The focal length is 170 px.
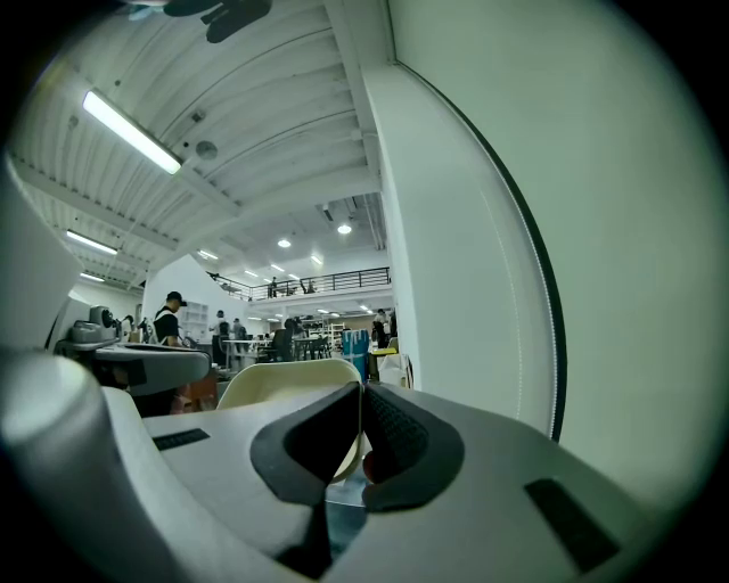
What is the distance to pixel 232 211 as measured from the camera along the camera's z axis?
6.345 ft

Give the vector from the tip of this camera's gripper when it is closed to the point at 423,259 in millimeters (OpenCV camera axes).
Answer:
(97, -104, 140)

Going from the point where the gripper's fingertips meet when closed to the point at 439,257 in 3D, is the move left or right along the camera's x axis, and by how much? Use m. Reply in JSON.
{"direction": "right", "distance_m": 0.120}

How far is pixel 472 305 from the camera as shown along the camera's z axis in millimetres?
216

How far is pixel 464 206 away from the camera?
0.813 ft

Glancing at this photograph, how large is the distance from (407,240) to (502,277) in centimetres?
15.7

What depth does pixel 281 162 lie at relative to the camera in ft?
5.065

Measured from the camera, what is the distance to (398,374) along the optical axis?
54.73 inches

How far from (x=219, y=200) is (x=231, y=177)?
412 mm

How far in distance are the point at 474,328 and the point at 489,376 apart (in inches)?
2.83

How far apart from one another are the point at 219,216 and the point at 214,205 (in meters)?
0.212

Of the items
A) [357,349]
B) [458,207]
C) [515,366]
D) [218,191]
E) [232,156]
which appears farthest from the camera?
[357,349]

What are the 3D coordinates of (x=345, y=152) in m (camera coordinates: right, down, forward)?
(-0.195, -1.546, 1.556)

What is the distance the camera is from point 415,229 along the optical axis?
0.847 feet

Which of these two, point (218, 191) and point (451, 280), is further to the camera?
point (218, 191)

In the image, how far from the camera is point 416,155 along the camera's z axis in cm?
29.2

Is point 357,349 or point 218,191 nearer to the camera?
point 218,191

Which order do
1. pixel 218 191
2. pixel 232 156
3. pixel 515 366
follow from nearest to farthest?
pixel 515 366 < pixel 232 156 < pixel 218 191

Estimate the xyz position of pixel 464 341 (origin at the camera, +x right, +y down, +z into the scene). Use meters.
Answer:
(0.138, 0.066, 0.210)

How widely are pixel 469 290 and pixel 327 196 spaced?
2.094 meters

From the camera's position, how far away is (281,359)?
248.9cm

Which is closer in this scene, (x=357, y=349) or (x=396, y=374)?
(x=396, y=374)

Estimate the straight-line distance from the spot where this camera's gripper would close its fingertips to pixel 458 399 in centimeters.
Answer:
19.0

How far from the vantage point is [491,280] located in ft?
0.708

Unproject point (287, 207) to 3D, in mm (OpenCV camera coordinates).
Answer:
(-978, -1097, 1963)

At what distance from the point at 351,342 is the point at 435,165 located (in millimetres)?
2796

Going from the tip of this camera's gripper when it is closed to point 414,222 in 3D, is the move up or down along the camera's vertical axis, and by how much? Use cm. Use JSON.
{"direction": "up", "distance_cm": 16.8}
